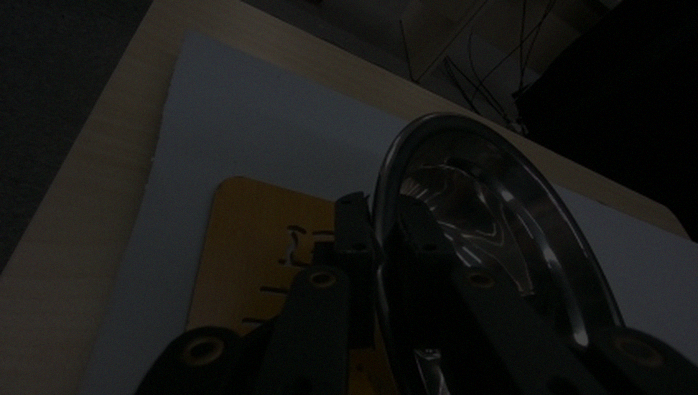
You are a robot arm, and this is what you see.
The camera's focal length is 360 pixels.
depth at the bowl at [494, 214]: 16.4 cm
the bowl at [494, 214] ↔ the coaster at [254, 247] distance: 11.4 cm
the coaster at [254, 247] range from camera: 17.2 cm
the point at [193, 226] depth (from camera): 16.6 cm
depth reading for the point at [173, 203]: 16.7 cm
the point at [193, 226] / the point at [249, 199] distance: 3.0 cm
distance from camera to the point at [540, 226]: 16.2 cm
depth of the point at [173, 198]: 16.8 cm
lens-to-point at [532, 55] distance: 160.4 cm
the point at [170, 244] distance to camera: 15.7 cm
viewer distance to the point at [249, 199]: 18.3 cm
